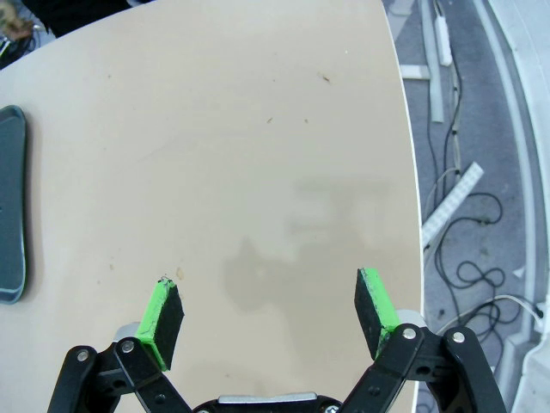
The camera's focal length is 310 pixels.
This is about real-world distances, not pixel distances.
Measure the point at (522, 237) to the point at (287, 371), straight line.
Around 1181mm, point to point.

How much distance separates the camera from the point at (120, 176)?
Somewhere near 290mm.

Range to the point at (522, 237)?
Roughly 953mm.

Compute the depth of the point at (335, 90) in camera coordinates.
The depth is 275mm.

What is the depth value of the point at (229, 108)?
That's 282mm.

